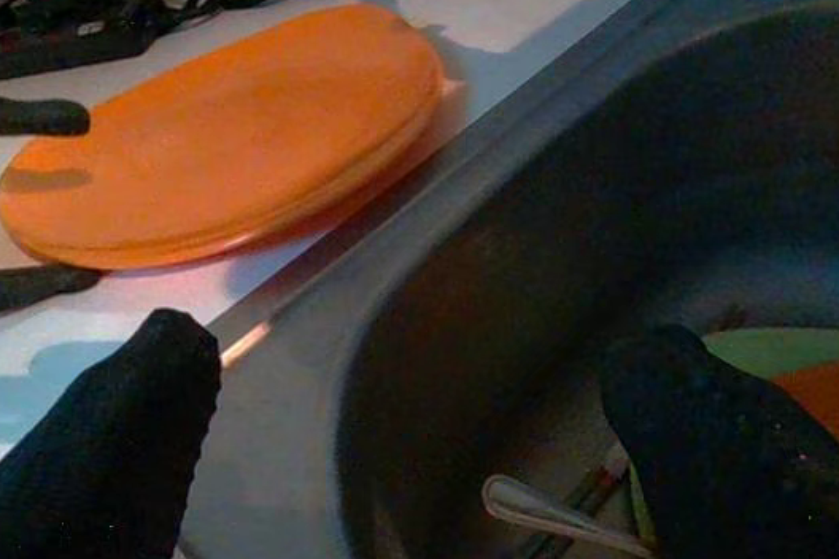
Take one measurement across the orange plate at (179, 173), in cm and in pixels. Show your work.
Actual size: about 22.0 cm
Edge pixels: (23, 246), (436, 55)
Size in pixels = sqrt((436 - 23)^2 + (246 - 55)^2) = 455 px
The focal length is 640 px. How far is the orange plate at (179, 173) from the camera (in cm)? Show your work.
Depth = focal length * actual size / size in pixels = 640 * 22.0 / 455 = 30.9 cm
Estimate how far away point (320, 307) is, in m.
0.226
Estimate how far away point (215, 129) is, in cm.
33.8
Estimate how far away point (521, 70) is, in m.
0.328
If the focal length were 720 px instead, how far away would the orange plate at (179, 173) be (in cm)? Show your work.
Depth = focal length * actual size / size in pixels = 720 * 22.0 / 455 = 34.8 cm
